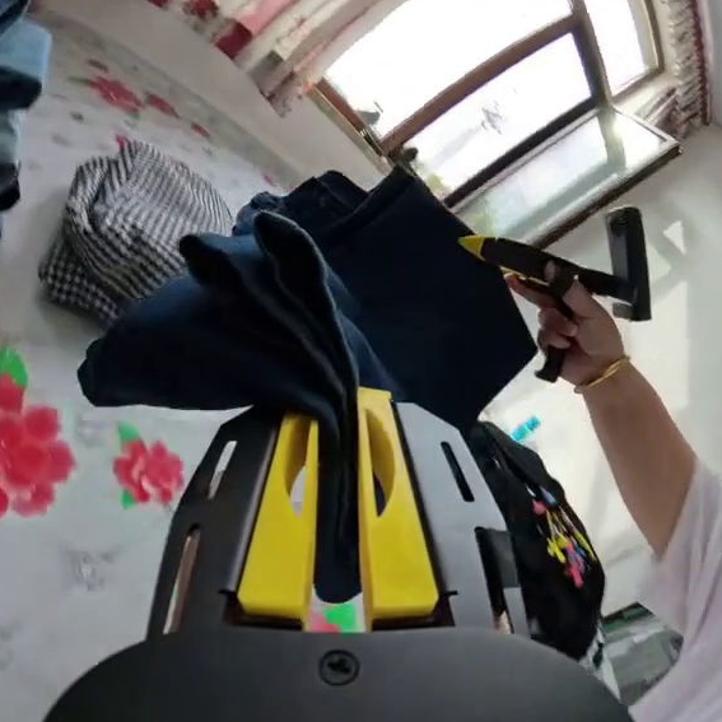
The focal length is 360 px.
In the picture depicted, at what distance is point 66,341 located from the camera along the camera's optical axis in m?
0.361

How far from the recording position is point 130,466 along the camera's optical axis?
13.84 inches

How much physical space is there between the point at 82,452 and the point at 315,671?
0.403 m

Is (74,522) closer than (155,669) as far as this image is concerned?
No

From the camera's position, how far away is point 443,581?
63 mm

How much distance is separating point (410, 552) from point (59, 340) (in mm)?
485

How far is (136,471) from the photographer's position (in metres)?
0.354

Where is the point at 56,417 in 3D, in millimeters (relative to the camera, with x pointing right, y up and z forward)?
(-334, -55, 304)

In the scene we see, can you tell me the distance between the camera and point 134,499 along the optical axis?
13.07 inches

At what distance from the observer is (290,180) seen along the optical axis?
1.612 metres

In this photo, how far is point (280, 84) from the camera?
4.067ft

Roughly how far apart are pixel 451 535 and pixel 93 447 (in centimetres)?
41.0

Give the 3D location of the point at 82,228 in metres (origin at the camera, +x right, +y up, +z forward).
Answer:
(-0.338, 0.170, 0.344)

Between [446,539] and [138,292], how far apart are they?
0.488m

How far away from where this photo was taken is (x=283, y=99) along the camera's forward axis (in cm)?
129.2

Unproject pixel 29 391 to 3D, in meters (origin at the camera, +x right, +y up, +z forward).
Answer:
(-0.363, -0.026, 0.289)

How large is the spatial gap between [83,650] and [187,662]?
33.2cm

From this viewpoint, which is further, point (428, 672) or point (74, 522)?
point (74, 522)

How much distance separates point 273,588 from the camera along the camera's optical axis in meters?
0.059

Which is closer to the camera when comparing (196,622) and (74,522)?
(196,622)

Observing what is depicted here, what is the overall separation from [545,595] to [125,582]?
1269mm
